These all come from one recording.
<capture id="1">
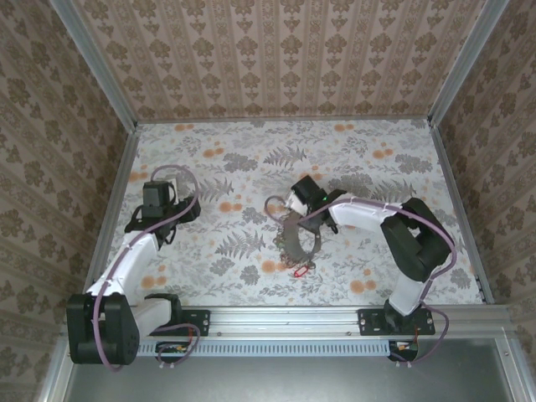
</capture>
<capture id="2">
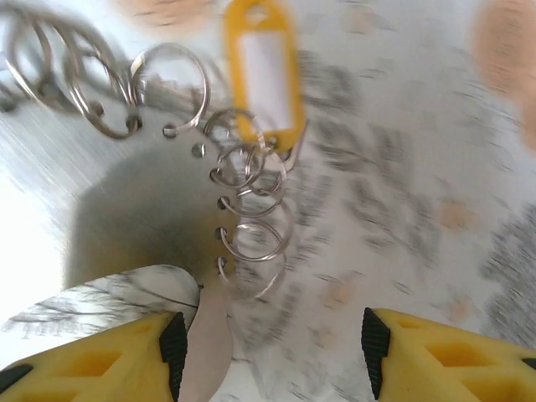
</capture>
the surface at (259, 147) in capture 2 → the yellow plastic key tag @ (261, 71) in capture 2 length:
0.02 m.
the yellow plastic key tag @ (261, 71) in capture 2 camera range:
0.10 m.
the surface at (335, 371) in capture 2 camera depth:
0.13 m.
